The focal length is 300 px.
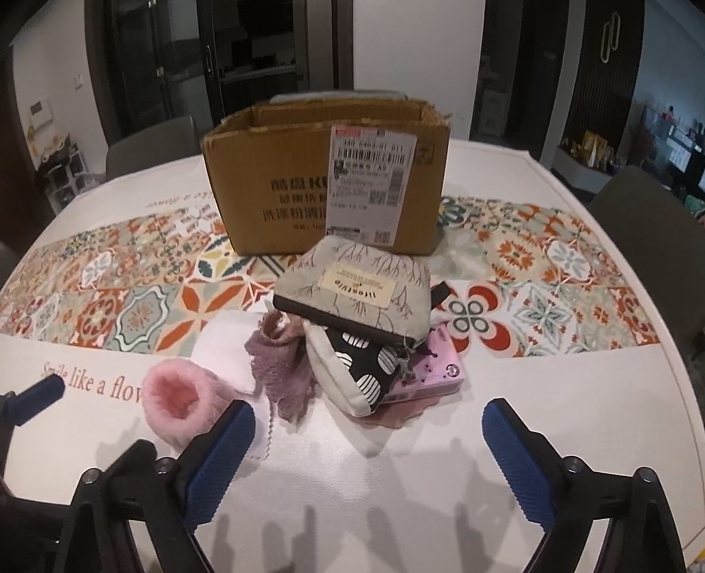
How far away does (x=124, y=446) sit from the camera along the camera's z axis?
18.3cm

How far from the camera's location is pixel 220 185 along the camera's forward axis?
0.273 m

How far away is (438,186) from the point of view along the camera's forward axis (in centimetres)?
26.7

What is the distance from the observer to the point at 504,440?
0.086 meters

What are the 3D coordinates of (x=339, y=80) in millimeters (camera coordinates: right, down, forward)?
(-75, -987, 1190)

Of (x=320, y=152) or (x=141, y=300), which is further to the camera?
(x=141, y=300)

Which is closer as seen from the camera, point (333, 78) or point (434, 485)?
point (434, 485)

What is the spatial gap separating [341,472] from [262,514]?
0.218 ft

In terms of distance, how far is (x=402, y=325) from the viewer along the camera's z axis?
176 mm

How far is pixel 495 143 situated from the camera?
2.805 metres

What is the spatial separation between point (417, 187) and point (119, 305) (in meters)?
0.380

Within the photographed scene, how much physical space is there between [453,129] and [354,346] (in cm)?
151.2

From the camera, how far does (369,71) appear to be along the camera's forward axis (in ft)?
3.747

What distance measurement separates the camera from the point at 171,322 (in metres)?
0.280

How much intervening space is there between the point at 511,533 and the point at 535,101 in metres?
3.314

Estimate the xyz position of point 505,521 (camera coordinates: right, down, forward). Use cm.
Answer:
(10.7, 16.4, 14.3)

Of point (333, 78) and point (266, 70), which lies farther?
point (266, 70)
